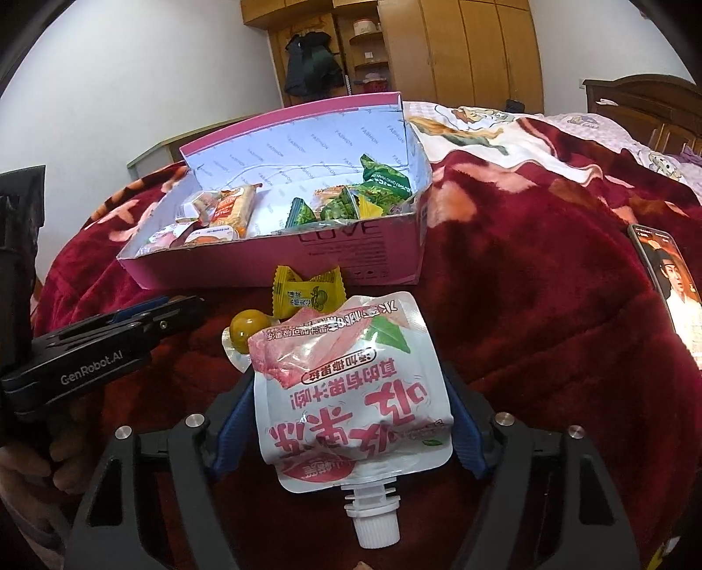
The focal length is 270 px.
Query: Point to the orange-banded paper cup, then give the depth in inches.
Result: No orange-banded paper cup in this image.
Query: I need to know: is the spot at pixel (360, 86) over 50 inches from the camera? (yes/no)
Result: Yes.
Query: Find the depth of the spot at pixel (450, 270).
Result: 6.1 inches.
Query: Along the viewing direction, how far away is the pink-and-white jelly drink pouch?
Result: 3.3 inches.
